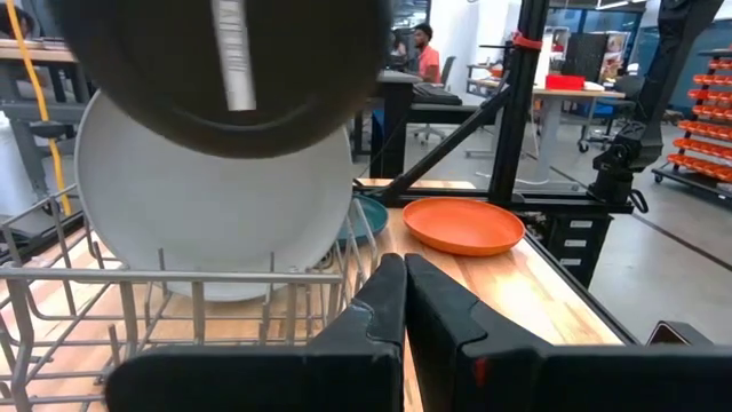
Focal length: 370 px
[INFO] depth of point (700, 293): 177.3 centimeters
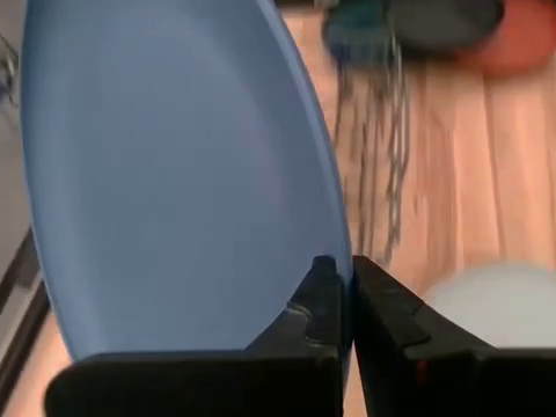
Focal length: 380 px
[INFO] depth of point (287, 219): 12.2 centimeters
